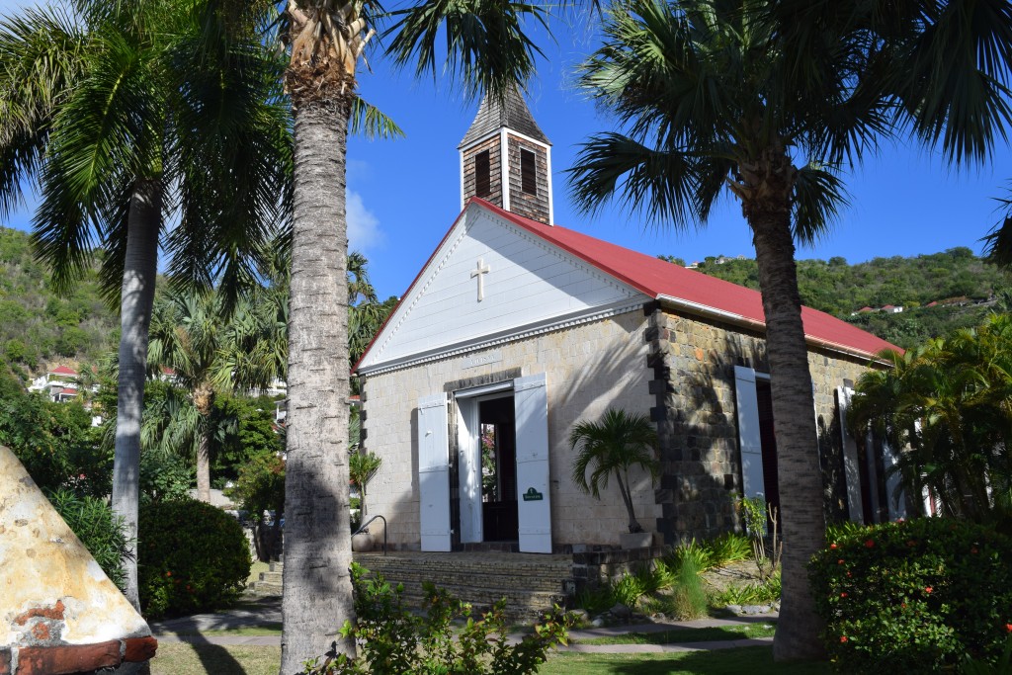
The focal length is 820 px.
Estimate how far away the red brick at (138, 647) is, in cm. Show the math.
Opposite edges: (123, 648), (157, 648)
Real size ≈ 8.9 cm
Size in pixels = 157 - 123 = 34 px
Depth = focal length × real size / size in pixels = 820 × 8.9 / 34 = 214.6 cm
